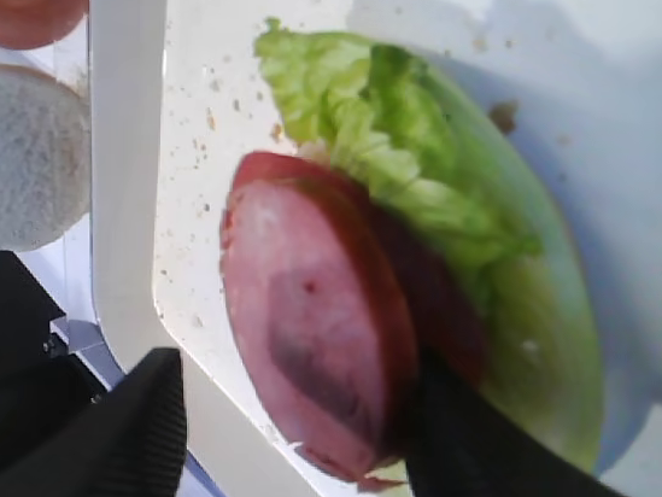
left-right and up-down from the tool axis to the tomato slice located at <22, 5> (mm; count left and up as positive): (92, 72)
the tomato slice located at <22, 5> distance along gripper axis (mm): 119
